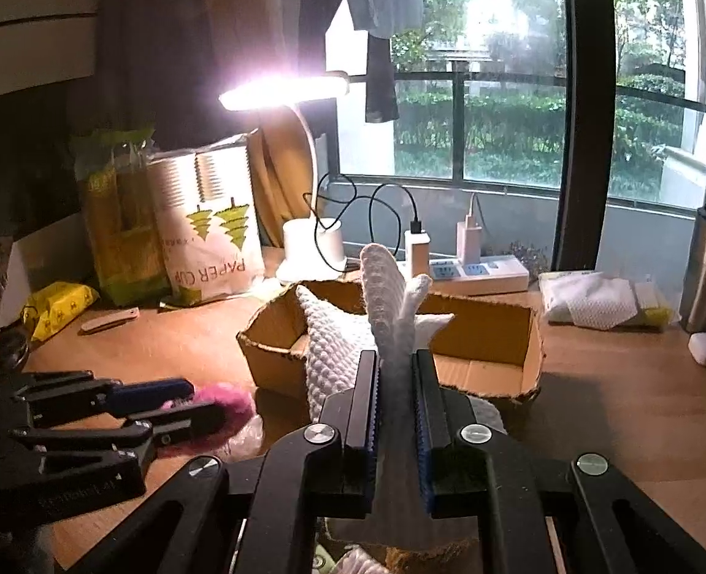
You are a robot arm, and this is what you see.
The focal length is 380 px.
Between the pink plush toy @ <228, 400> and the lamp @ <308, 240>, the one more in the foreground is the pink plush toy.
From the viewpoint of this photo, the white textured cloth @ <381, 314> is 13.6 cm away.
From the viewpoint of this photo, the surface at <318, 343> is 15.4 cm away.
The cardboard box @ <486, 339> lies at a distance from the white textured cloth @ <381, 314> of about 26.2 cm.
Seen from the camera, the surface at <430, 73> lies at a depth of 56.3 cm.
